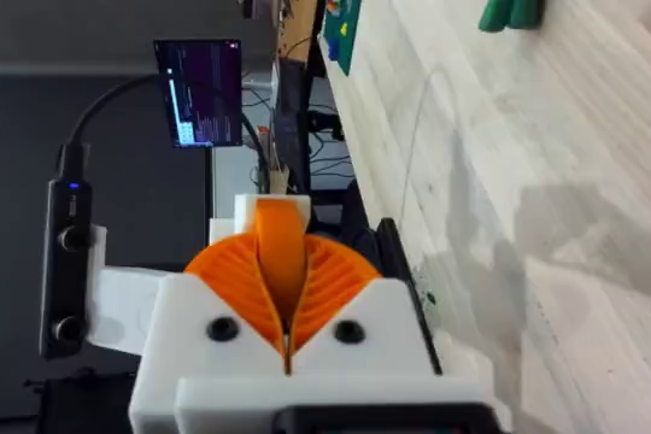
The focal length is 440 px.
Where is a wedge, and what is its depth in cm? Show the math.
Pixel: (280, 229)
Endpoints: (261, 268), (306, 262)
Span in pixels = sqrt((306 - 261)**2 + (268 - 262)**2) = 45 px
True span ~ 1.8 cm
Depth = focal length * true span / span in pixels = 440 * 1.8 / 45 = 17.6 cm
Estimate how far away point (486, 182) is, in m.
0.314
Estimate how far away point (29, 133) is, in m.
3.151
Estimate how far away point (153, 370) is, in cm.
12.4
